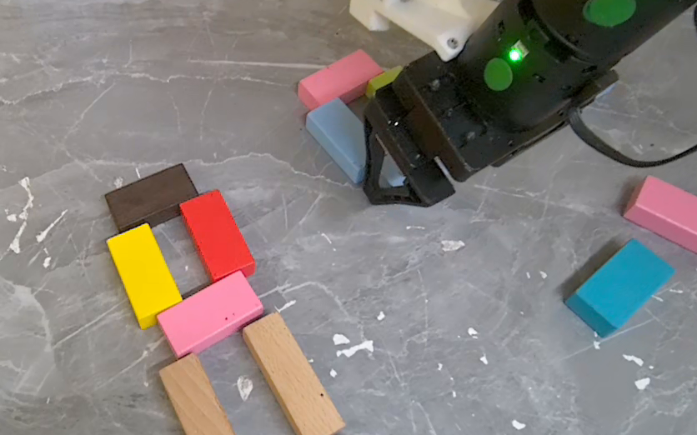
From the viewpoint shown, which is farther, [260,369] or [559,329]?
[559,329]

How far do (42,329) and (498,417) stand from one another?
277mm

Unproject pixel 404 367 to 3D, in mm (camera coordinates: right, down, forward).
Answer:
(31, 84, 347)

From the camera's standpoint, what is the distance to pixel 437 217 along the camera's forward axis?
0.410 meters

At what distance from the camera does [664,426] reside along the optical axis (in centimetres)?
35.8

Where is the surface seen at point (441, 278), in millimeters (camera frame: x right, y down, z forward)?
(55, 38, 384)

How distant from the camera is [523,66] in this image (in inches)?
10.62

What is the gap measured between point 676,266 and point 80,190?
39.7 centimetres

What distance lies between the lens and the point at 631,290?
1.265ft

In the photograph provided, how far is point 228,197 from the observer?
1.282 feet

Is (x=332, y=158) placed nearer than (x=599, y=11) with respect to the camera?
No

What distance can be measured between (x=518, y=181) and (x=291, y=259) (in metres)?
0.170

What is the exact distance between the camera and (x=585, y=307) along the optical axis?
37.9 cm

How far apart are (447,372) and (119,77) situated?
320 mm

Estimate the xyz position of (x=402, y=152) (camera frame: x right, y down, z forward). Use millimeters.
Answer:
(25, -32, 324)

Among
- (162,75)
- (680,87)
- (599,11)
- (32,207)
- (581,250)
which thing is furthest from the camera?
(680,87)

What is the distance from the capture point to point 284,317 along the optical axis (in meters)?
0.350

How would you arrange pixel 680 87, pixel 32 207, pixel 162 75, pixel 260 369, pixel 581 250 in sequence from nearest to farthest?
pixel 260 369, pixel 32 207, pixel 581 250, pixel 162 75, pixel 680 87

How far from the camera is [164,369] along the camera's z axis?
0.304 metres

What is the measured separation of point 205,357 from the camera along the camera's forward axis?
1.069 ft

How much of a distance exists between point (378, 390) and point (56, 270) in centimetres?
21.7

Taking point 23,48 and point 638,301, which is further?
point 23,48

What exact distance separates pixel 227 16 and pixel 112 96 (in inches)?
4.94
